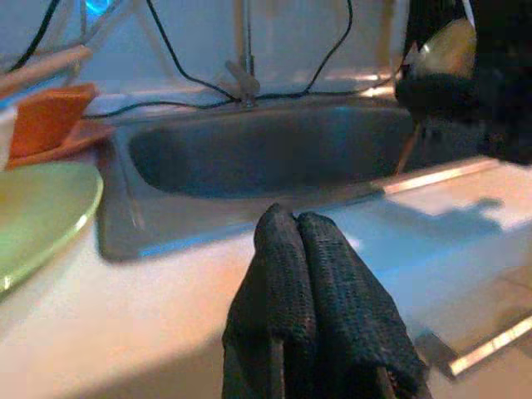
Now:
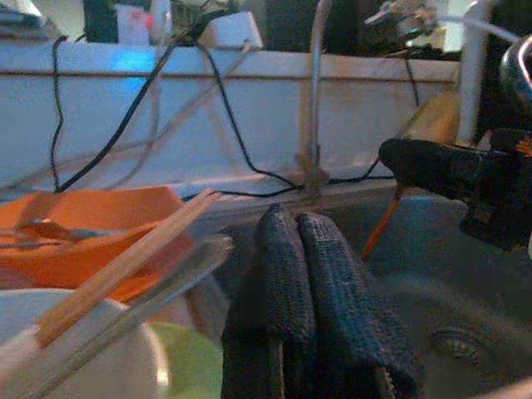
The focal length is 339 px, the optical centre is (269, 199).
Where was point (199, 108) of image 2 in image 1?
[127, 12]
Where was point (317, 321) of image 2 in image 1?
on the gripper
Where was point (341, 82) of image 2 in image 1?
out of view
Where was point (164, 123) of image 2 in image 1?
[91, 26]
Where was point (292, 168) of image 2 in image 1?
[229, 80]
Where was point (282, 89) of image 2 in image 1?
out of view
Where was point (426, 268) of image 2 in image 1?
[354, 176]
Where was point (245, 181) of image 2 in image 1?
[182, 91]
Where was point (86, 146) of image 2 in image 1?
[11, 46]
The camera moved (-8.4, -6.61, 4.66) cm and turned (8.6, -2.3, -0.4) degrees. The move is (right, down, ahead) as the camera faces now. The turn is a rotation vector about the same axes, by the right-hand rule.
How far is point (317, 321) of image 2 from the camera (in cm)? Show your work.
In image 1: it moves with the camera, so can't triangulate
Depth by eye ≈ 6.1 cm
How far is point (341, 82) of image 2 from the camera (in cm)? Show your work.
In image 1: out of view, so can't triangulate
Depth by eye ≈ 57.0 cm
